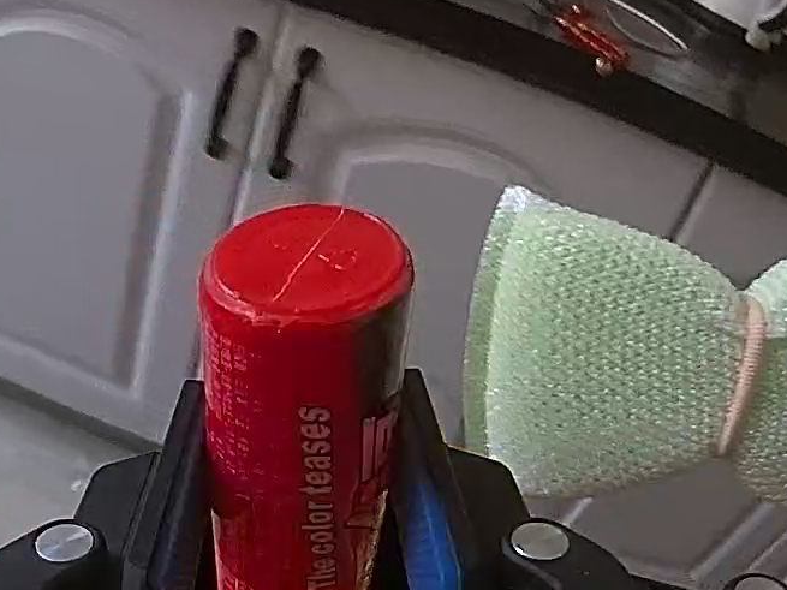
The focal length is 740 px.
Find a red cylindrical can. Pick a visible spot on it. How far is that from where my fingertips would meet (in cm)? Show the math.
Where the fingertips would meet: pixel (291, 422), depth ≈ 13.1 cm
Red cylindrical can: pixel (302, 292), depth ≈ 8.9 cm
Forward = object depth - fingertip depth = 8.9 - 13.1 = -4.2 cm
Right of the fingertips ≈ 0.1 cm
Down from the fingertips ≈ -2.7 cm
Distance = sqrt(forward^2 + right^2 + down^2) = sqrt((-4.2)^2 + 0.1^2 + (-2.7)^2) = 5.0 cm
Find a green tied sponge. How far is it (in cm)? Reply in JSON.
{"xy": [608, 346], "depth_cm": 17.0}
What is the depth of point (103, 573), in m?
0.08
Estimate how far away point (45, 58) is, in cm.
68.9
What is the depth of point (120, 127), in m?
0.71
